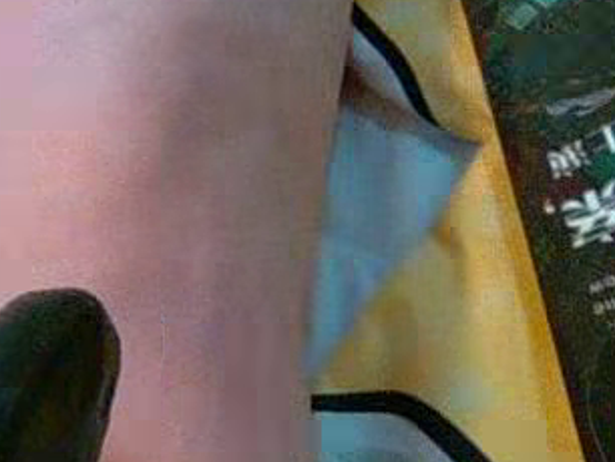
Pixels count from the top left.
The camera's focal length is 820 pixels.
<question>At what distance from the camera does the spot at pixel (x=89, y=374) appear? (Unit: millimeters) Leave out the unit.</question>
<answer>92</answer>
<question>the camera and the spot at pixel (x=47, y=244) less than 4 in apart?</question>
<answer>No</answer>
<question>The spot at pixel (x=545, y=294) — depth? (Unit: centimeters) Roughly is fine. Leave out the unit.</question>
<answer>20</answer>
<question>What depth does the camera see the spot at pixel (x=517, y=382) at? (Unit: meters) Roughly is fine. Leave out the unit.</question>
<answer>0.20</answer>
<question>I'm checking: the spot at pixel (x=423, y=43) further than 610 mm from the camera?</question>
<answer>No</answer>
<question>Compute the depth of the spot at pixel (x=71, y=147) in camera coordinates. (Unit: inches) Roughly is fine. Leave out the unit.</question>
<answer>7</answer>
